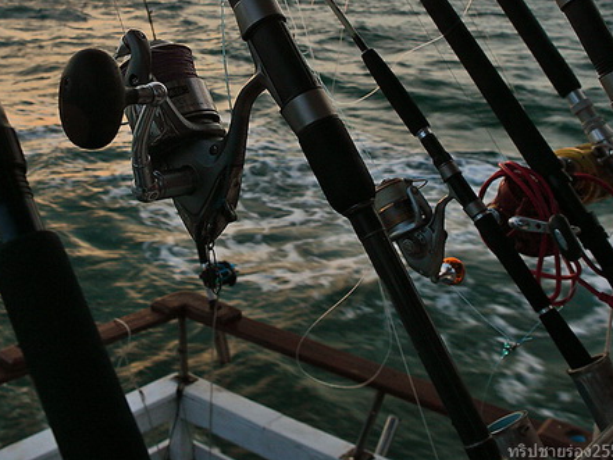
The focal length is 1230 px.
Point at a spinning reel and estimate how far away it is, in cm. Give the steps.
Pixel: (164, 132)
Edges: (95, 49), (234, 282)
Size in the image = √((234 - 95)² + (282 - 49)²) = 271 px
True size ≈ 20.0 cm
Depth = focal length · true size / size in the image = 1230 · 20.0 / 271 = 90.8 cm
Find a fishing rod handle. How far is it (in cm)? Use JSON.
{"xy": [278, 57], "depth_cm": 83.4}
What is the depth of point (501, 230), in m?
1.133
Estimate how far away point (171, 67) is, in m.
0.998
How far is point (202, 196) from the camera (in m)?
0.914
